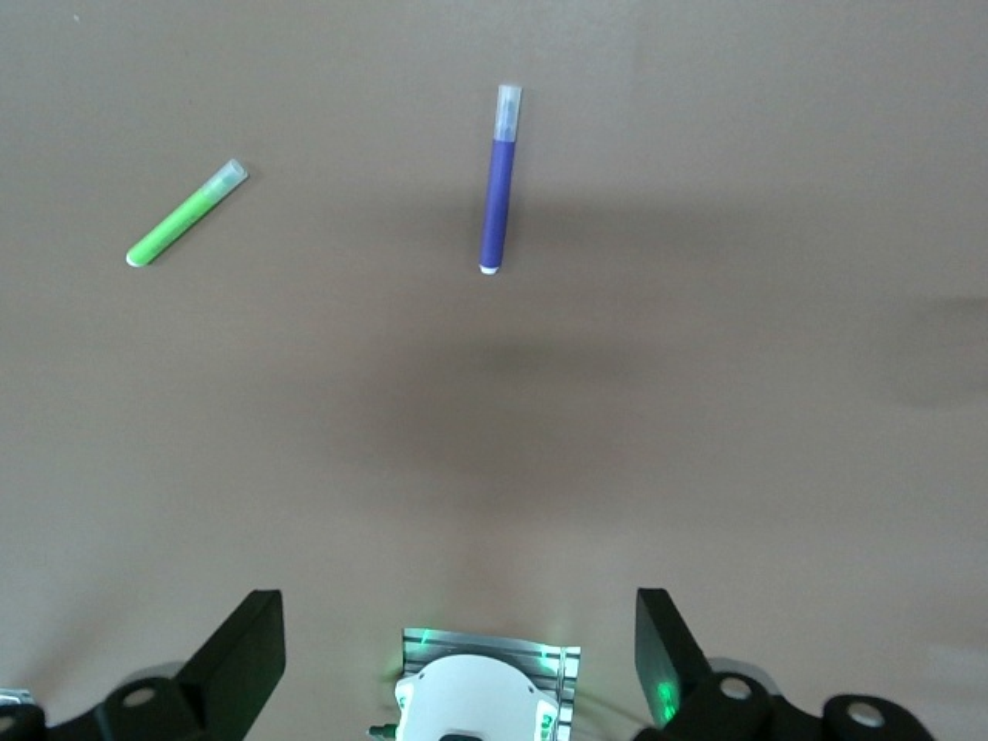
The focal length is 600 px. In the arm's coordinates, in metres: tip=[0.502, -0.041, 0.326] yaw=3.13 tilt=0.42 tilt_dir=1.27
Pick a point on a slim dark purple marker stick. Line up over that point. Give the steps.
Slim dark purple marker stick: pixel (499, 182)
Where the gripper would land: (537, 254)
Error right in the image ≈ -0.028 m
Error up in the image ≈ 0.053 m
Image right, in the arm's axes = (cos(yaw), sin(yaw)) = (cos(3.13), sin(3.13)) = (-1.000, 0.012)
Image up, in the arm's axes = (-sin(yaw), cos(yaw)) = (-0.012, -1.000)
Move = error right × image right + error up × image up = -0.028 × (-1.000, 0.012) + 0.053 × (-0.012, -1.000) = (0.027, -0.053) m
New position = tip + move = (0.502, -0.041) + (0.027, -0.053) = (0.529, -0.094) m
Distance to move = √(0.027² + (-0.053)²) = 0.059 m
Already lined up (within 0.02 m)? 0.059 ≥ 0.02, so no
